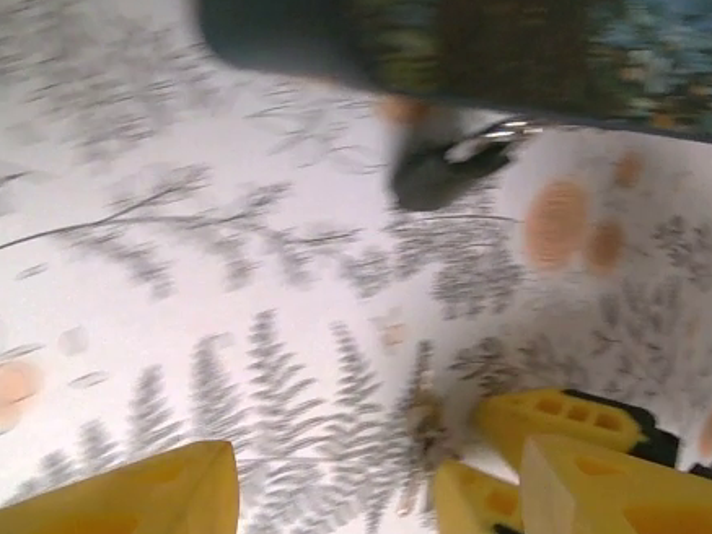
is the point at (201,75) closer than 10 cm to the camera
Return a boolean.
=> False
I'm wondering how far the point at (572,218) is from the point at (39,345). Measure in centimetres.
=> 21.5 cm
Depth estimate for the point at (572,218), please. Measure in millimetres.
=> 279 mm
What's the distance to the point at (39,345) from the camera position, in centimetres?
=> 16.4 cm
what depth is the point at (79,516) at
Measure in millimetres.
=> 73 mm
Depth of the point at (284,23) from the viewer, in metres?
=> 0.122 m
